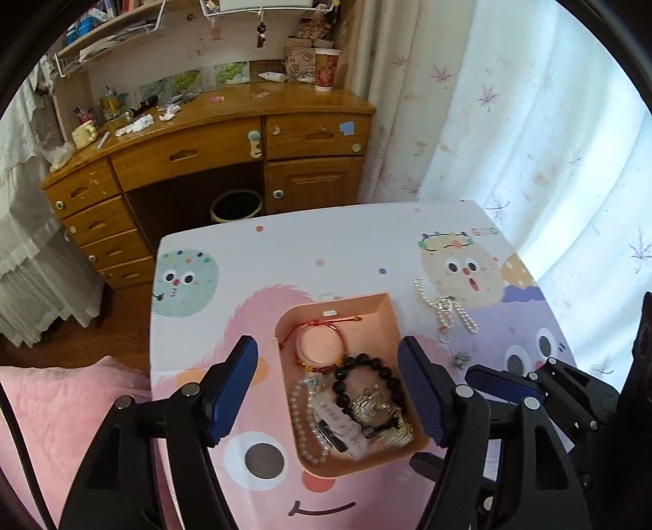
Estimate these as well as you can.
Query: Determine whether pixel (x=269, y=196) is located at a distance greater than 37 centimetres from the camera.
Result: yes
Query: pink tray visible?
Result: yes
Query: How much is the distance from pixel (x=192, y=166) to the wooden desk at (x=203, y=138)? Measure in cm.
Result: around 10.0 centimetres
